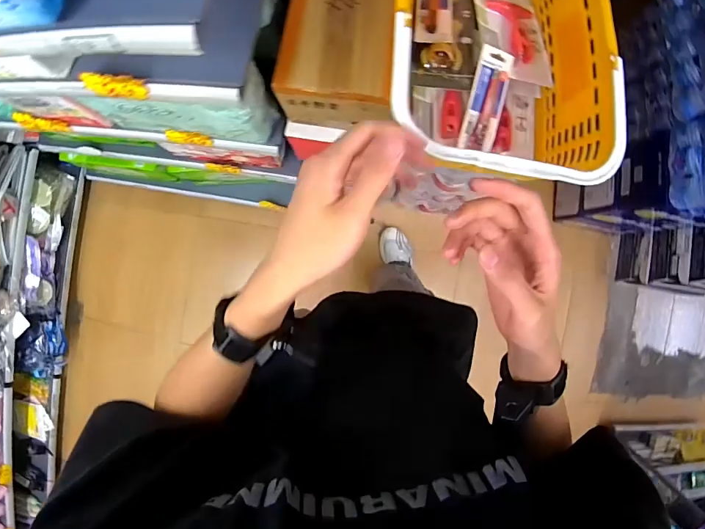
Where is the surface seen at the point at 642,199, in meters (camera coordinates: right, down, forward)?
(0.858, -0.159, 1.111)

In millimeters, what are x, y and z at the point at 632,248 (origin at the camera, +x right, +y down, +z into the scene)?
(1196, -37, 1647)

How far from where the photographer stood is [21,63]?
1.465ft

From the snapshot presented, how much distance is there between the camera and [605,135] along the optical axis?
496 millimetres

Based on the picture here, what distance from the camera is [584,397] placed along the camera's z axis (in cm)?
173.2

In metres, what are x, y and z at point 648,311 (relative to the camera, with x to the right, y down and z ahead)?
(1.342, 0.227, 1.701)

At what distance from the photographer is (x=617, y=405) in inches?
67.17

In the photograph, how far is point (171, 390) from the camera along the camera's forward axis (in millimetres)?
411

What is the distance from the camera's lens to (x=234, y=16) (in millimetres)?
527

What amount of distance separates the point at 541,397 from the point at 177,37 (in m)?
0.482

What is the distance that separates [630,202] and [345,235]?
4.058 feet

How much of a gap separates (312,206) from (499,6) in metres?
0.594

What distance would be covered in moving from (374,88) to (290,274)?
0.395 m

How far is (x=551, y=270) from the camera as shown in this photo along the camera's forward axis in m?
0.319

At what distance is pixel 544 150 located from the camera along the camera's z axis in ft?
2.232

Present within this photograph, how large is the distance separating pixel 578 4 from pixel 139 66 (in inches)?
25.17

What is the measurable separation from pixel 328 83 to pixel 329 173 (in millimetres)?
367

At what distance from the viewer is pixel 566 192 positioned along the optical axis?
5.067 feet
